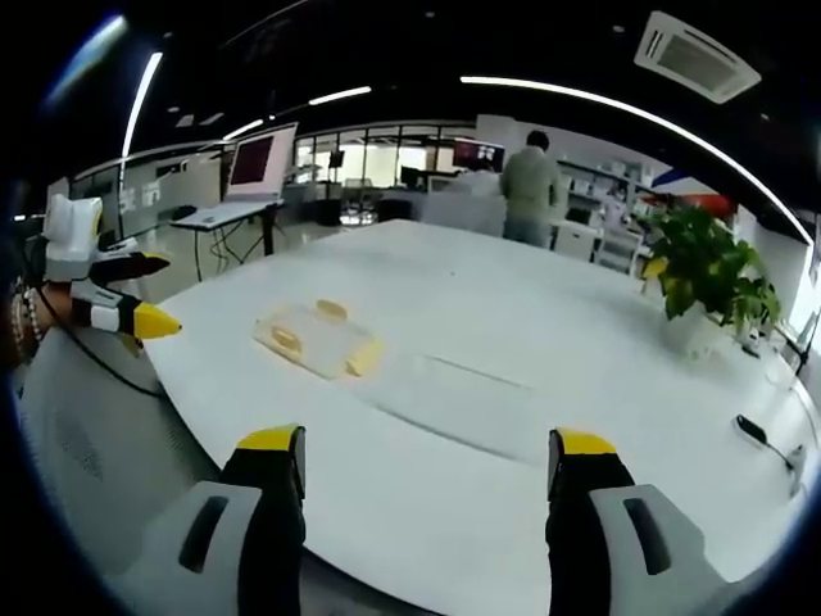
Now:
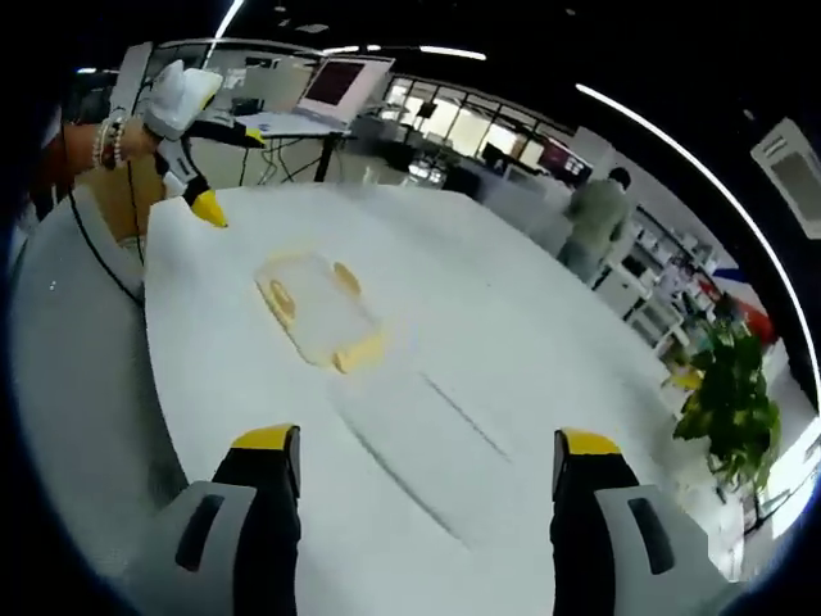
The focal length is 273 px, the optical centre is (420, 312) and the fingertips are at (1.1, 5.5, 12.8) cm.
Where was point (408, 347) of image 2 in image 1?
[404, 340]
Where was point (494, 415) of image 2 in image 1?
[502, 363]
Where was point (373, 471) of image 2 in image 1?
[421, 435]
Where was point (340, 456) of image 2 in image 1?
[386, 434]
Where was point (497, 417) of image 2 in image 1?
[506, 363]
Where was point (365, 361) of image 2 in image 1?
[373, 362]
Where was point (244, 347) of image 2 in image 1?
[267, 386]
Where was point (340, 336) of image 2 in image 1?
[345, 351]
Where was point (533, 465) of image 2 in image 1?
[555, 385]
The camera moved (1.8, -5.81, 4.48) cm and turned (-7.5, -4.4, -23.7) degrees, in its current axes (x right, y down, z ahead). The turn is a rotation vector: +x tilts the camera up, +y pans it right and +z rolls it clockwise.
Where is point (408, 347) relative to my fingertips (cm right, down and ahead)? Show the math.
Match in image 1: (404, 340)
Lens distortion: small
Corrected for the turn = (404, 340) rotated by (7.5, 4.4, 23.7) degrees = (422, 301)
Disparity in y = 301 - 347 = -46 px
Pixels from centre = 301 - 312 = -11 px
Depth = (focal length × move down - pixels from centre × move ahead) / disparity = (273 × (-5.81) - (-11) × 4.48) / (-46) = (-1586.13 - (-49.28)) / (-46) = -1536.85 / (-46) = 33.4 cm
Right of the camera = (x - centre x) × depth / focal length = (408 - 420) × 33.4 / 273 = -1.5 cm
Down from the camera = (y - centre y) × depth / focal length = (347 - 312) × 33.4 / 273 = 4.3 cm
From the fingertips = (right, down, depth) - fingertips = (-1.5, 4.3, 33.4) - (1.1, 5.5, 12.8) = (-2.6, -1.2, 20.6) cm
Between the fingers? no
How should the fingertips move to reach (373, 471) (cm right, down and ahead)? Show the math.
Match in image 1: (421, 435)
Lens distortion: too large to triangulate
Depth by eye ≈ 20.6 cm
Right of the camera ≈ -4.0 cm
Down from the camera ≈ 13.9 cm
From the fingertips = (right, down, depth) - fingertips = (-4.0, 13.9, 20.6) - (1.1, 5.5, 12.8) = (-5.1, 8.4, 7.8) cm
Between the fingers? no
